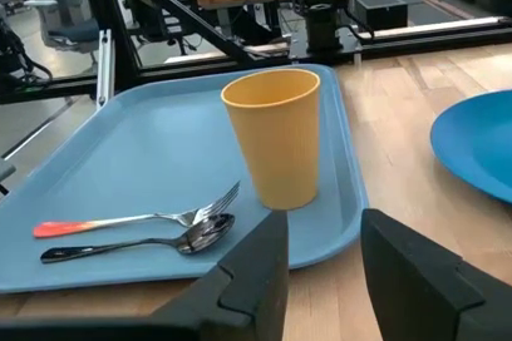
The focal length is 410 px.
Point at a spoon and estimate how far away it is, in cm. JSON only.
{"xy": [212, 228], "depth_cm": 32.7}
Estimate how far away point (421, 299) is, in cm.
7.0
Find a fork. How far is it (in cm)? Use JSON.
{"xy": [48, 230], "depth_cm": 37.2}
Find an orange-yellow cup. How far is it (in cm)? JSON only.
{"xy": [276, 125], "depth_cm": 31.1}
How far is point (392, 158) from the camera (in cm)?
41.8
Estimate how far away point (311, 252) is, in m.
0.29
